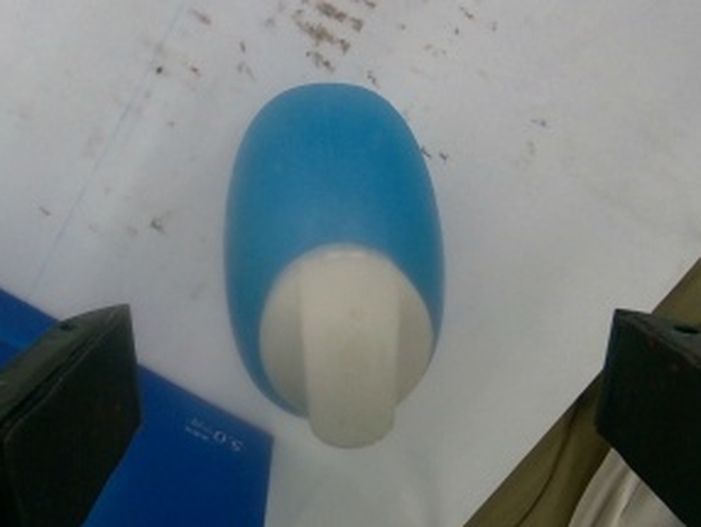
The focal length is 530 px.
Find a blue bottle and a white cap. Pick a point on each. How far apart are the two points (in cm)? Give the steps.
Blue bottle: at (334, 251), depth: about 10.2 cm
White cap: at (344, 324), depth: about 9.2 cm
Difference in the image plane: about 1.4 cm
Depth difference = 10.2 - 9.2 = 1.0 cm
Straight-line distance = sqrt(difference in the image plane^2 + depth difference^2) = sqrt(1.4^2 + 1.0^2) = 1.7 cm
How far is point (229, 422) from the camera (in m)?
0.305
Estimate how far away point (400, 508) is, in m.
0.339
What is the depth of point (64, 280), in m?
0.290
